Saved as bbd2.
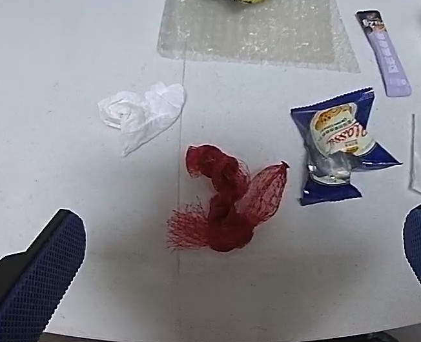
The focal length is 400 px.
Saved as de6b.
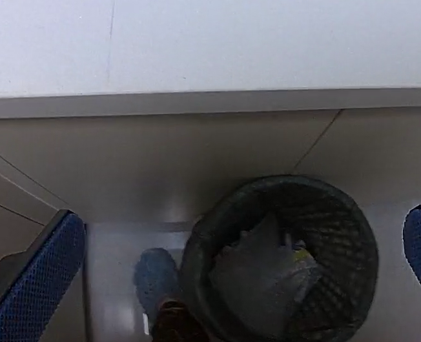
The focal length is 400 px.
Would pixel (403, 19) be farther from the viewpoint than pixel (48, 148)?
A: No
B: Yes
A

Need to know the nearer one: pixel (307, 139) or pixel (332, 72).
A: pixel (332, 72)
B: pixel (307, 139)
A

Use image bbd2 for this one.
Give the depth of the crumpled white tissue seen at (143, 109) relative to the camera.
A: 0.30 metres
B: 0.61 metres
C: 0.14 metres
A

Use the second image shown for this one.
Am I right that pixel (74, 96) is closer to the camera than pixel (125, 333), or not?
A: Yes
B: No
A

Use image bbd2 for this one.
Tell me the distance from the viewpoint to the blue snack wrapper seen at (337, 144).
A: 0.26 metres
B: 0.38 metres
A

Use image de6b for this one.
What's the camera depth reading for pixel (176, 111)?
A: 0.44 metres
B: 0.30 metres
B

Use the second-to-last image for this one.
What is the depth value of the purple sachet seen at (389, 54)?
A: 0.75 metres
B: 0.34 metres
B

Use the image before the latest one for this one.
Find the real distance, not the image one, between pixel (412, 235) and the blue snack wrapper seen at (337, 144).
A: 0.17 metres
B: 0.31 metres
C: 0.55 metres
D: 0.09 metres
A

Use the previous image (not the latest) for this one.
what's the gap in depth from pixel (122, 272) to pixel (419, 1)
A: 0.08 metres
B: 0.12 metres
B

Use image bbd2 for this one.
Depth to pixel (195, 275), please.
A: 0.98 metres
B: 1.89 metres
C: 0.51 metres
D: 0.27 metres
D

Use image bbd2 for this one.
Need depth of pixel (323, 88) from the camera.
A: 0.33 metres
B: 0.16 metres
A

